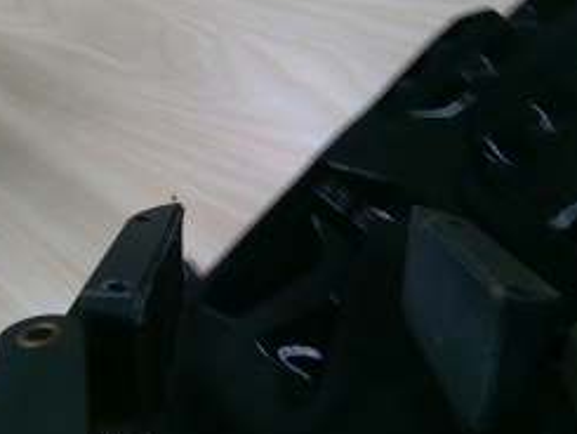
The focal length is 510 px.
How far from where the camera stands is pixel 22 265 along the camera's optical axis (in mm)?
228

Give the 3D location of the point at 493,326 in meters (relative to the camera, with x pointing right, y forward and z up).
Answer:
(0.028, 0.073, -0.015)

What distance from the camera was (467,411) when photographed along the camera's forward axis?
0.263 feet

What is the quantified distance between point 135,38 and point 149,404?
0.740ft

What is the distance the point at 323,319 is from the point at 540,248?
0.07 metres

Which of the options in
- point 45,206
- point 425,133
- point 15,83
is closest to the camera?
point 425,133

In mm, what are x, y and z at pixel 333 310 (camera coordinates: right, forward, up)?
(14, 164, -29)

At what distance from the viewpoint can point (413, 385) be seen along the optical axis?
145 millimetres

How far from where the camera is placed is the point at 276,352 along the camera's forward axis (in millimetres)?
163

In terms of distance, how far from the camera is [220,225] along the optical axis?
20.0 cm

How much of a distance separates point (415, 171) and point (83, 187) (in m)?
0.15

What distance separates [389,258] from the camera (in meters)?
0.16

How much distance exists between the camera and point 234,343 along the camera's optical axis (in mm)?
168

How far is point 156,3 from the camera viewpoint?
0.860 feet

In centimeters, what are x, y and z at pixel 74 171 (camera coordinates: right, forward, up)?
(-10.3, 23.8, 2.2)

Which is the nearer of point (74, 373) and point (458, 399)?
point (74, 373)

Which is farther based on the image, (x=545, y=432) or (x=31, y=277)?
(x=31, y=277)

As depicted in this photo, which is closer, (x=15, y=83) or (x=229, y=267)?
(x=229, y=267)

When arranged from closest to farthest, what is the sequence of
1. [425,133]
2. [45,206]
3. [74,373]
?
1. [74,373]
2. [425,133]
3. [45,206]

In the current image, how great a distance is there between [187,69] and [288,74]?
2.08 inches

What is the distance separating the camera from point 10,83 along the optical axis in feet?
0.92

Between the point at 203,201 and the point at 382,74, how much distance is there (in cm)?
8.6

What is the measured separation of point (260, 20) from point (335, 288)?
0.13 m
